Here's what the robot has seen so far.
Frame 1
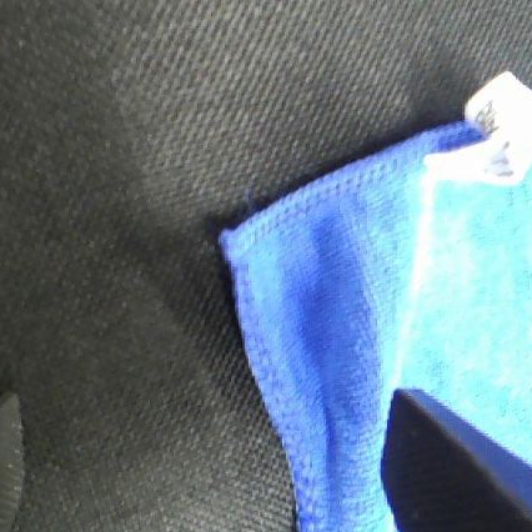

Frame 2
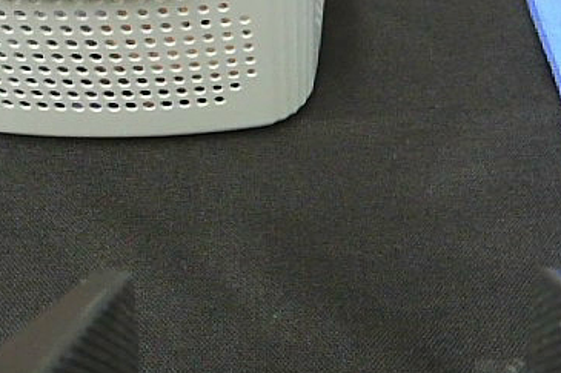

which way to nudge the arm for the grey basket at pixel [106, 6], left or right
Left.
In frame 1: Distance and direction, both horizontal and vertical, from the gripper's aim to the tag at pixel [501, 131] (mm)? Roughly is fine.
60 millimetres right / 55 millimetres up.
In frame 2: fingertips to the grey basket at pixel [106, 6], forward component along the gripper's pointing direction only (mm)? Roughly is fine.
293 millimetres.
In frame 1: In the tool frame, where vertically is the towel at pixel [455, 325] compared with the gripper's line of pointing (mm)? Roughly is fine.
6 millimetres up.
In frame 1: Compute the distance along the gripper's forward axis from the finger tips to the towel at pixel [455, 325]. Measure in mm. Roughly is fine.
35 millimetres.
